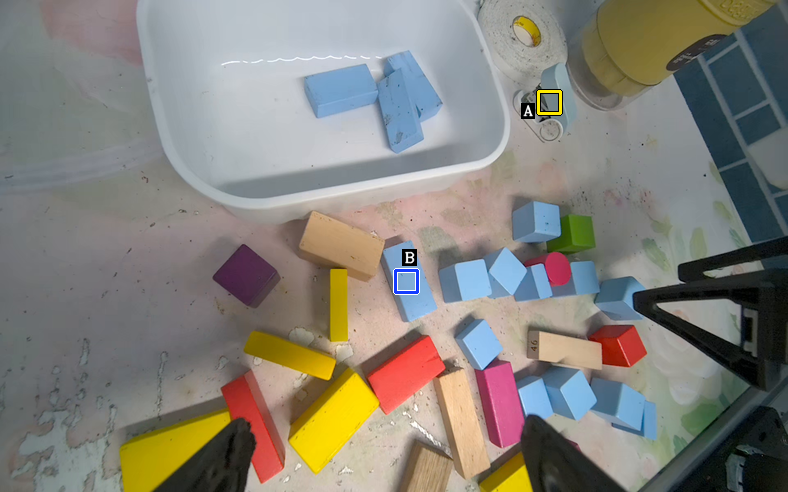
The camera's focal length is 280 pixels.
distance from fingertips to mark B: 14.0 cm
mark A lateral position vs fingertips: Right by 17.4 cm
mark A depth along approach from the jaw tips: 26.9 cm
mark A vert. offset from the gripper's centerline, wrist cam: Up by 9.9 cm
